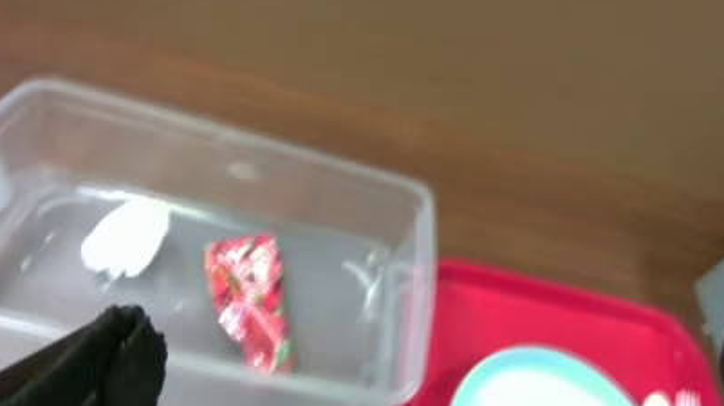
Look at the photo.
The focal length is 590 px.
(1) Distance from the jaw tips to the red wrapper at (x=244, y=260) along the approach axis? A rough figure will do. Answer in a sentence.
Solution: The axial distance from the jaws to the red wrapper at (x=244, y=260) is 31 centimeters.
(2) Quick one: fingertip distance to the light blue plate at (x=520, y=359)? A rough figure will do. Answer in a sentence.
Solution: The light blue plate at (x=520, y=359) lies roughly 43 centimeters from the fingertips.
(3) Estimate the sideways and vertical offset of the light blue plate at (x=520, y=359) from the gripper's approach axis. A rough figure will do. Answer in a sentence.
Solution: In the gripper's frame, pointing the fingers straight at the light blue plate at (x=520, y=359) calls for a shift of 6 centimeters right and 31 centimeters down.
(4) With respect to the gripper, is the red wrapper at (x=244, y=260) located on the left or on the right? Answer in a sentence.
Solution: From the hand's current position, the red wrapper at (x=244, y=260) is to the left.
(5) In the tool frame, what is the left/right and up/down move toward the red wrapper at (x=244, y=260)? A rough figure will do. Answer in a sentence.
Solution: The alignment correction needed for the red wrapper at (x=244, y=260) in the tool frame is 16 centimeters left and 23 centimeters down.
